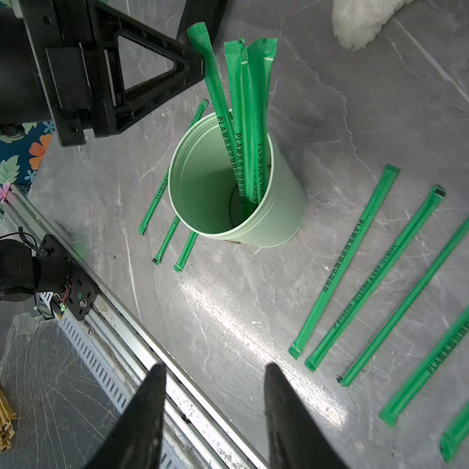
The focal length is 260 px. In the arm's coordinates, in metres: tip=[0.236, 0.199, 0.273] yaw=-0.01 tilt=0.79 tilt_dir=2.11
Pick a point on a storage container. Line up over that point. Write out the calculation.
Storage container: pixel (277, 211)
Spot straight below the gripper: (305, 311)
Offset right in the picture ≈ -0.004 m
Offset up in the picture ≈ 0.091 m
Picture right, in the arm's axes = (cos(yaw), sin(yaw)) = (cos(-0.01), sin(-0.01)) = (1.000, -0.010)
Picture up, in the arm's axes = (-sin(yaw), cos(yaw)) = (0.010, 1.000)
Move = offset right × picture right + offset up × picture up = -0.004 × (1.000, -0.010) + 0.091 × (0.010, 1.000) = (-0.003, 0.091) m
Target = tip + move = (0.236, 0.199) + (-0.003, 0.091) = (0.233, 0.290) m
Length of the move = √((-0.003)² + 0.091²) = 0.091 m
Lined up to begin with (within 0.02 m)? 0.091 ≥ 0.02, so no
